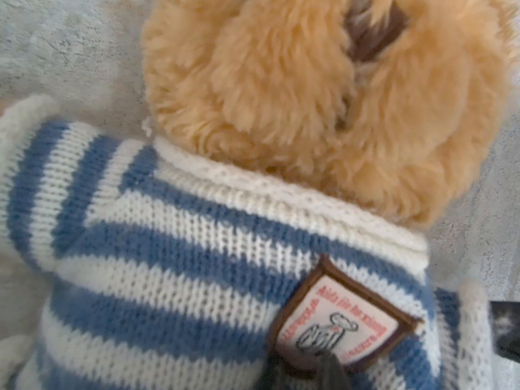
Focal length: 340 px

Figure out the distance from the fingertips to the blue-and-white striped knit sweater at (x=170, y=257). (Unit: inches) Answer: 1.8 inches.
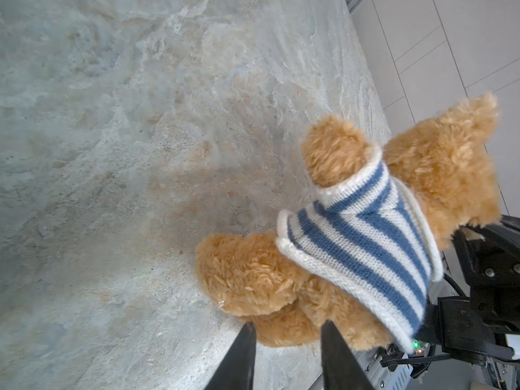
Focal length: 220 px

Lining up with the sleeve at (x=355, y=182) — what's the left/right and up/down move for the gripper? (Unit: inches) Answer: 1.7 inches to the right; 1.6 inches up.
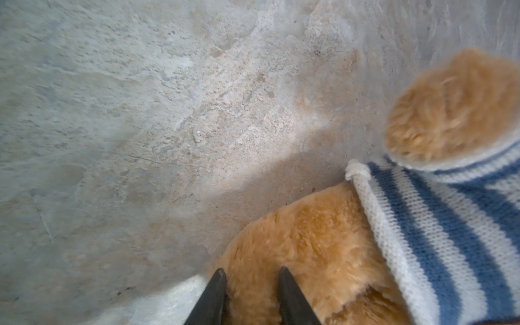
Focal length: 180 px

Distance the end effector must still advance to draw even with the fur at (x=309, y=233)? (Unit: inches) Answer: 0.4 inches.
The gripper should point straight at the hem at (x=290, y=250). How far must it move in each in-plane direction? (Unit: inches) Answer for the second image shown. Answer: 0.1 inches to the right; 0.2 inches up.
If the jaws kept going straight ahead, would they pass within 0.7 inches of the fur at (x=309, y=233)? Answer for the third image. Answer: No.
